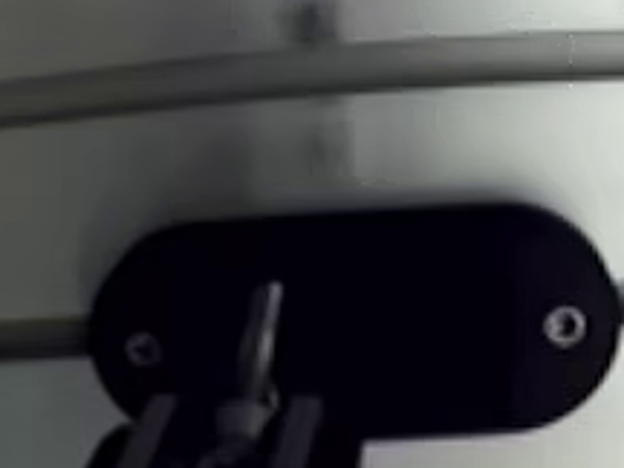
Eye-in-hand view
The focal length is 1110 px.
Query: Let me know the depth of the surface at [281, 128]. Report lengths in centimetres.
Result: 21.2 cm.
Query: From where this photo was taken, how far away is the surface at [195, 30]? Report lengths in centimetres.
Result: 20.7 cm.
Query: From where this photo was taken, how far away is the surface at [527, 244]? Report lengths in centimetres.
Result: 20.5 cm.
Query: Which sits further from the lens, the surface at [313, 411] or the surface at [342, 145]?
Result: The surface at [342, 145].
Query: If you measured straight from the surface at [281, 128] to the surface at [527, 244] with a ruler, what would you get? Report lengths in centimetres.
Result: 5.1 cm.
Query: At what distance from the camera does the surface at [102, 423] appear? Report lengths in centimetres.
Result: 23.4 cm.
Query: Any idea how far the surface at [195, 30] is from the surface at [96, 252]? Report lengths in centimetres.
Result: 5.0 cm.
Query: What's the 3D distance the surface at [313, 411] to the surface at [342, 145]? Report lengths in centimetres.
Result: 6.2 cm.
